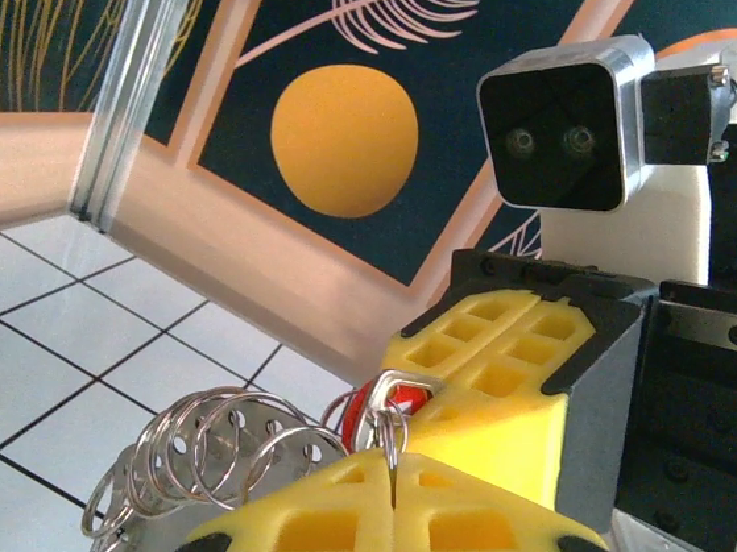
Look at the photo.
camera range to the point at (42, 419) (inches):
15.0
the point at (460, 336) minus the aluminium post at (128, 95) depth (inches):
-19.3
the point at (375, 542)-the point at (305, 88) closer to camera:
point at (375, 542)
